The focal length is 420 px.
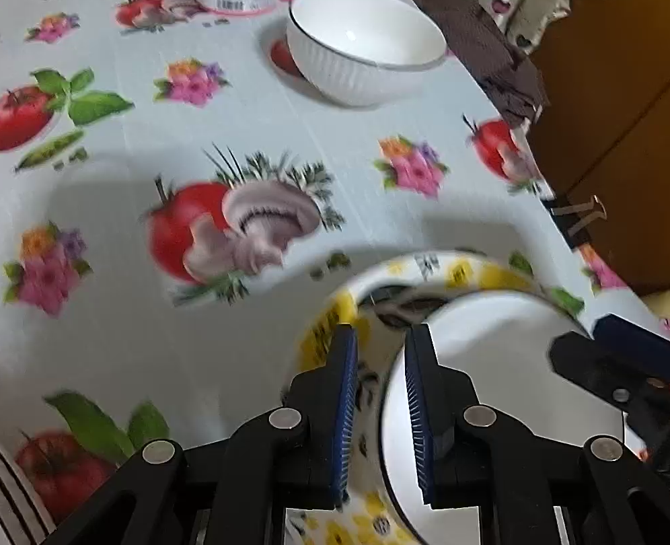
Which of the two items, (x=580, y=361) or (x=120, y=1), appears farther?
(x=120, y=1)

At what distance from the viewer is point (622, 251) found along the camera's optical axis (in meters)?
0.843

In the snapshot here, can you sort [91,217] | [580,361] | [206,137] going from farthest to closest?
[206,137] > [91,217] > [580,361]

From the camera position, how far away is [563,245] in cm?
28.6

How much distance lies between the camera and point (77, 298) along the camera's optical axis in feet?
0.626

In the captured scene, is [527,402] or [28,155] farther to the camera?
[28,155]

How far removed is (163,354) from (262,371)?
0.051m

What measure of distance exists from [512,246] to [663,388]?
0.178 meters

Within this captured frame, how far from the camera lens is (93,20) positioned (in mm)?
283

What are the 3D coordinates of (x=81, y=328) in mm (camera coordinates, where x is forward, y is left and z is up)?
(185, 133, -32)

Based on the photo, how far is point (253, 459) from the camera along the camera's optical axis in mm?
70

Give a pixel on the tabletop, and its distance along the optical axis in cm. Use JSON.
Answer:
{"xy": [244, 131], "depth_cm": 26.3}

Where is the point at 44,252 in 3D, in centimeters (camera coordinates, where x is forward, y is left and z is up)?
(19.5, 16.7, 0.7)

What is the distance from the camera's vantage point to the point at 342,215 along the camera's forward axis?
0.252 m

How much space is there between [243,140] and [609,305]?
0.294 m

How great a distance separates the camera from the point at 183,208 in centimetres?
22.9

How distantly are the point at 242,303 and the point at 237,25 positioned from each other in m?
0.260

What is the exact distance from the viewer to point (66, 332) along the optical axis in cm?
18.2
